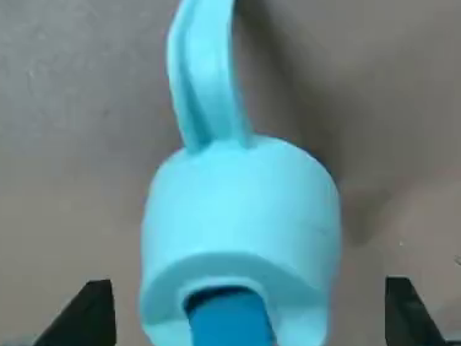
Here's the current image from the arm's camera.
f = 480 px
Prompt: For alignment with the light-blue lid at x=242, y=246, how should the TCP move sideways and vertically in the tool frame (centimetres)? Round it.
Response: 0 to the left and 3 up

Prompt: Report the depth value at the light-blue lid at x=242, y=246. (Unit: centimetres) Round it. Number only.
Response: 12

